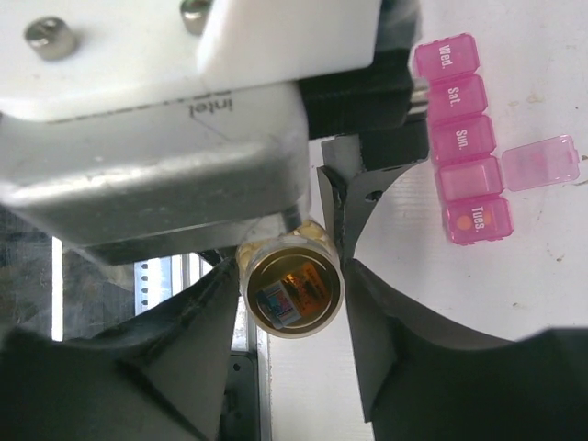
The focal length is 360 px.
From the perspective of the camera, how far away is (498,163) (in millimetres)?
238

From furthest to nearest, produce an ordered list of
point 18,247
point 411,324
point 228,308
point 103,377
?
point 18,247, point 228,308, point 411,324, point 103,377

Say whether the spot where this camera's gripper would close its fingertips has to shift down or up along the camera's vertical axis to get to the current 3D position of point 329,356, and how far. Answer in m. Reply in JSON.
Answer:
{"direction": "down", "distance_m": 0.088}

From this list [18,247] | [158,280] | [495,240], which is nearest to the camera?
[495,240]

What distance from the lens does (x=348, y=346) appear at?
0.279 m

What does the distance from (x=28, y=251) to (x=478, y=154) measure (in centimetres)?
41.5

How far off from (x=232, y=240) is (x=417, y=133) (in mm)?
66

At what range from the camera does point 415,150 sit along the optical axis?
103 millimetres

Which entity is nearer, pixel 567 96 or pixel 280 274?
pixel 280 274

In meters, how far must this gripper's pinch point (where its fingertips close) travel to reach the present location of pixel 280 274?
0.011

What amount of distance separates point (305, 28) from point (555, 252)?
0.915 feet

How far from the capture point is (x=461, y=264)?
262mm

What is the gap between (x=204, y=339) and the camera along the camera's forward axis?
0.297ft

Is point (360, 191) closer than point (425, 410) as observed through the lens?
No

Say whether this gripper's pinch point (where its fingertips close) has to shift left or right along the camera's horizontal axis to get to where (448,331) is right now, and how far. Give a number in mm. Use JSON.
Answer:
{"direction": "right", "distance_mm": 34}

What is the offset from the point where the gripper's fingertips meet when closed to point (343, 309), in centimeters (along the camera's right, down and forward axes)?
(3.9, 5.0, 13.1)

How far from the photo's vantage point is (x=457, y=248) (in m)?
0.263

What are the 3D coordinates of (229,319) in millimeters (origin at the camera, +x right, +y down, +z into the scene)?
(-23, 33, 123)

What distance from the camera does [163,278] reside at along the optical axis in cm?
32.0

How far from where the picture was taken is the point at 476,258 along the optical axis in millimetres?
260

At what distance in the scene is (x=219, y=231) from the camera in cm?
6.0

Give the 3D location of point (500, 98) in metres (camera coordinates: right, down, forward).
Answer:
(0.149, -0.090, 0.258)

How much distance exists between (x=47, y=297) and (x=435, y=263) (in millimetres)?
361

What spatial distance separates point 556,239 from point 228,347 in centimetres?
24.3

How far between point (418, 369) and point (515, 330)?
24.1 cm

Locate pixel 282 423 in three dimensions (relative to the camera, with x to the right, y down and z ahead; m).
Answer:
(-0.011, 0.164, 0.291)
